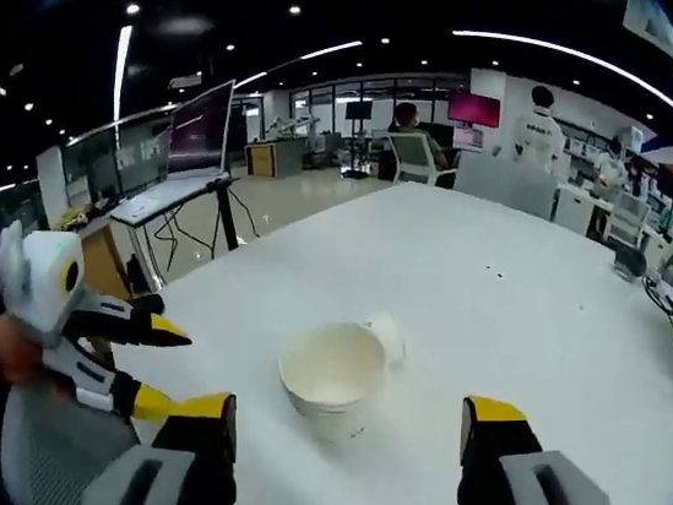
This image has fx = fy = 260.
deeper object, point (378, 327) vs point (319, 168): point (319, 168)
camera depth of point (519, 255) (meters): 0.517
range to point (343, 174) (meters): 4.332
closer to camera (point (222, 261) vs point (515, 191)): point (222, 261)
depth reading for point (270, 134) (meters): 4.885
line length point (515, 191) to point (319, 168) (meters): 4.531
